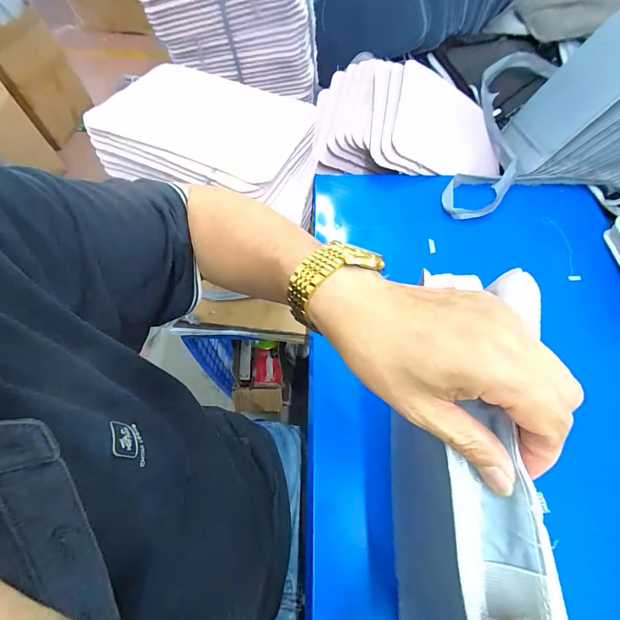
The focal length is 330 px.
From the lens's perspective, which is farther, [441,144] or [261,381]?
[261,381]

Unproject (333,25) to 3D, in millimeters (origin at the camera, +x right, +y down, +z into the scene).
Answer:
(65, -788, 907)

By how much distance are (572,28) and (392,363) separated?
1118 millimetres

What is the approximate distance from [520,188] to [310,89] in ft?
1.75

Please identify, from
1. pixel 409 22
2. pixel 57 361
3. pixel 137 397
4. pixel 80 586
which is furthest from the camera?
pixel 409 22

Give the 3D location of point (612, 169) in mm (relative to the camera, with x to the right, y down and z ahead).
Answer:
(575, -266, 622)

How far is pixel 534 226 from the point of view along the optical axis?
0.60 m

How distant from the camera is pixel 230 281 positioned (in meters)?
0.29

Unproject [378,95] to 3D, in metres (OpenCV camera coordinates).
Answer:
(0.142, -0.441, 0.674)

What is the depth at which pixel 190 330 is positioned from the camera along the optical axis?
628mm

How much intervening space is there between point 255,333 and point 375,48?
92.4 centimetres

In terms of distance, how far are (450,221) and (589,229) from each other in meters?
0.25

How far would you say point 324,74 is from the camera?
1.05 meters

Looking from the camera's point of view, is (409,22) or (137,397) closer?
(137,397)

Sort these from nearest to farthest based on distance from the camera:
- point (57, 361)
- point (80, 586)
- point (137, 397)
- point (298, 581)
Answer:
1. point (80, 586)
2. point (57, 361)
3. point (137, 397)
4. point (298, 581)

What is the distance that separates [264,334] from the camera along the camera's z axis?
62.6 cm

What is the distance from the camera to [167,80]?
57.1 centimetres

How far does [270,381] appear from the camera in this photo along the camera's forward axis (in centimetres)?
105.5

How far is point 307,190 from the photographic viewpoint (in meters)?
0.68

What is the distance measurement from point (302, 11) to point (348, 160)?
0.999 feet

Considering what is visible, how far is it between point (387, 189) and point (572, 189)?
1.180ft

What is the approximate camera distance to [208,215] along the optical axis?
0.909ft

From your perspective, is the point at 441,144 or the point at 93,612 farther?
the point at 441,144
